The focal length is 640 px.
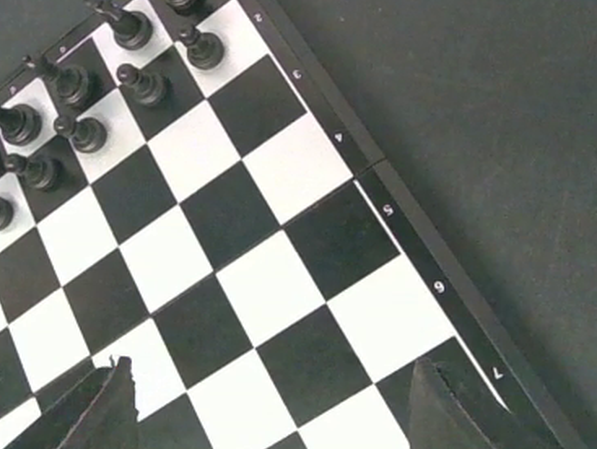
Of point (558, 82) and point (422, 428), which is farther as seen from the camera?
point (558, 82)

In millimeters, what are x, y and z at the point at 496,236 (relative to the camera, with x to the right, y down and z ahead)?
(70, 4, 231)

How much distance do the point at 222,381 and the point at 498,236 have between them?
0.368ft

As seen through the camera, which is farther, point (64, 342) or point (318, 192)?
point (64, 342)

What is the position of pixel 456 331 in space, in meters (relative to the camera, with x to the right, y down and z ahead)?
(0.051, 0.035, 0.215)

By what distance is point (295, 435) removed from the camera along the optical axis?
0.741 ft

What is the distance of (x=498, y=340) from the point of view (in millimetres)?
212

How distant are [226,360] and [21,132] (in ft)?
0.456

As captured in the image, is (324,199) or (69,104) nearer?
(324,199)

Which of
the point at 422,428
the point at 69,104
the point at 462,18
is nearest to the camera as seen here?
the point at 422,428

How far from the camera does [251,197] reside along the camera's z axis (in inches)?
9.63

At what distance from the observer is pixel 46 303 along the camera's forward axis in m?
0.266

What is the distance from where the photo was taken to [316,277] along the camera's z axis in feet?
0.761

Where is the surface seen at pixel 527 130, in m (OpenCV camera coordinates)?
(0.082, -0.034, 0.233)

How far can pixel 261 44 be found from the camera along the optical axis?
0.253 meters

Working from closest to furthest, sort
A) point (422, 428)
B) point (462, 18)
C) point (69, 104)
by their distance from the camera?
1. point (422, 428)
2. point (462, 18)
3. point (69, 104)

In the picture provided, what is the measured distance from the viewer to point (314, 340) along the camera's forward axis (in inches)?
9.01

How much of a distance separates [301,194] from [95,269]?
0.093m

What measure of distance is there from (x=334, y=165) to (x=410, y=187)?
30 mm

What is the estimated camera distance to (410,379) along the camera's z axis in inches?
8.56

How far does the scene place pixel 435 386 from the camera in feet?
0.280

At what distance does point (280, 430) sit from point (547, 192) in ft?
0.409

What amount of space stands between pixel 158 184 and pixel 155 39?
65 mm
